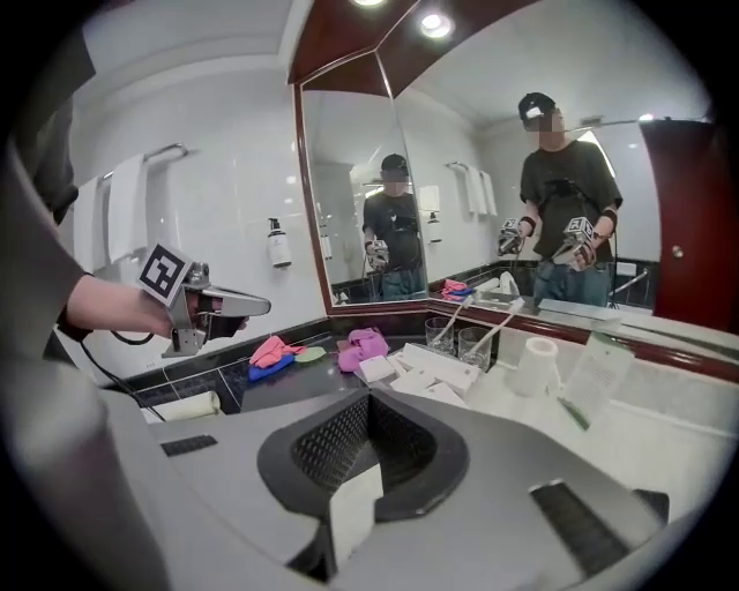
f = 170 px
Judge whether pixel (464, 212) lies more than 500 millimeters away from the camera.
yes
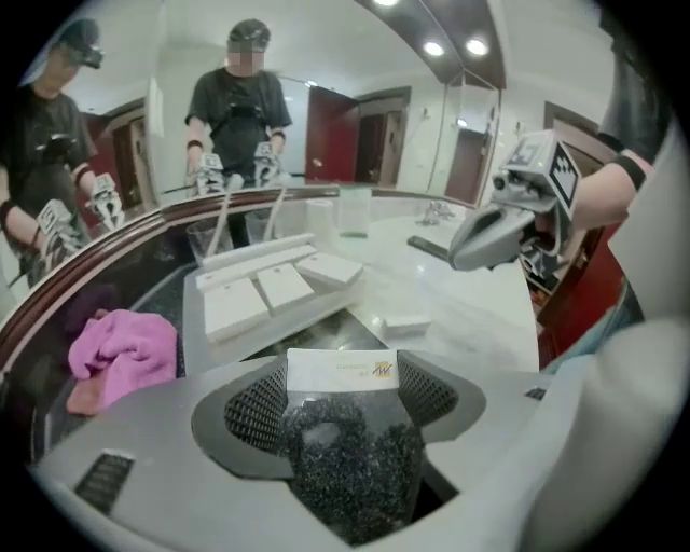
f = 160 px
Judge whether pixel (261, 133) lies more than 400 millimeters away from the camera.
yes
